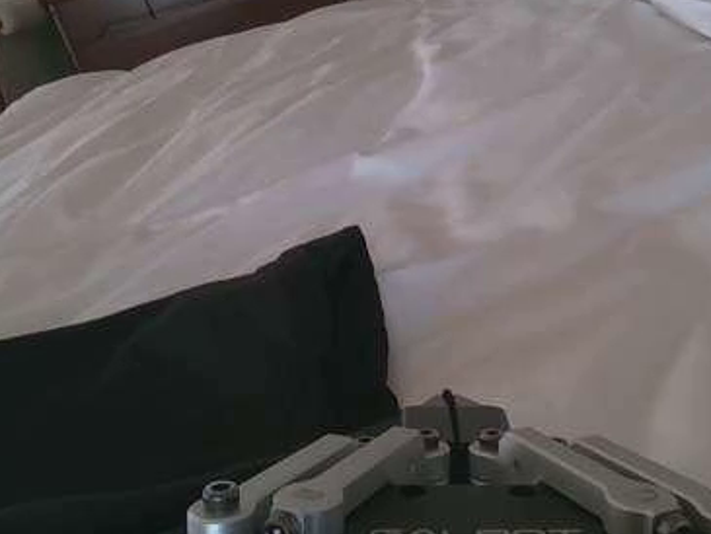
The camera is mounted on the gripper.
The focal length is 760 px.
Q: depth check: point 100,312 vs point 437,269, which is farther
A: point 100,312
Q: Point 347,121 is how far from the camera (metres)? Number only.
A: 0.668
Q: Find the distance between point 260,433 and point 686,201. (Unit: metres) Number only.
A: 0.214
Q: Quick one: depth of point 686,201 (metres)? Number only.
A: 0.339
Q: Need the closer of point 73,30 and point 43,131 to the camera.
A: point 43,131
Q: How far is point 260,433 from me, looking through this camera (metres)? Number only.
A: 0.289
